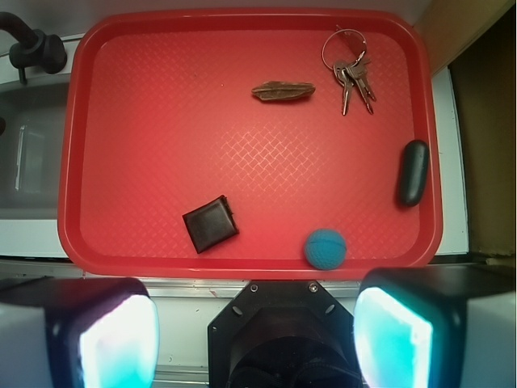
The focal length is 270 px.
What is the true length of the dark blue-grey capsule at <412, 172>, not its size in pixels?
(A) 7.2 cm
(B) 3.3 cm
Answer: A
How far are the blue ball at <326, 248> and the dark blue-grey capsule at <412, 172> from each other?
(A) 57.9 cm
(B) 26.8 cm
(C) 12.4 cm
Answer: C
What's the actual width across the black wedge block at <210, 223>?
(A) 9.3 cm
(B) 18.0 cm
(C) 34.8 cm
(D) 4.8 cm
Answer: D
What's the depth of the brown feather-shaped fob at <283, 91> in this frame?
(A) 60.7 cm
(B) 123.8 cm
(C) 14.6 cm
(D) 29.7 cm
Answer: D
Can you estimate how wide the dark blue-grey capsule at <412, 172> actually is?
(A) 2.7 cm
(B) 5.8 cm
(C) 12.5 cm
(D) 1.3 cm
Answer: A
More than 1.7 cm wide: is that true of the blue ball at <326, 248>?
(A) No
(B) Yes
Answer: B
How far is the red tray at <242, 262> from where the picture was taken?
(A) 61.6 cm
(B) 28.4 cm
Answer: B
